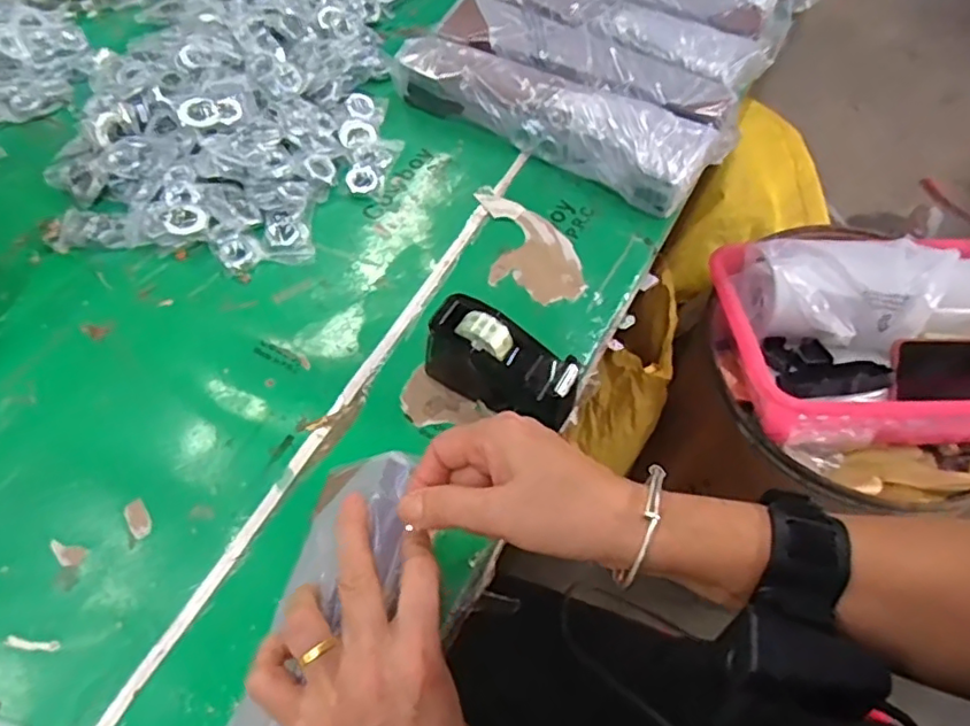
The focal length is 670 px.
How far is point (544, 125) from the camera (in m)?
0.624
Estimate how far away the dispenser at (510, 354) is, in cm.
49.7
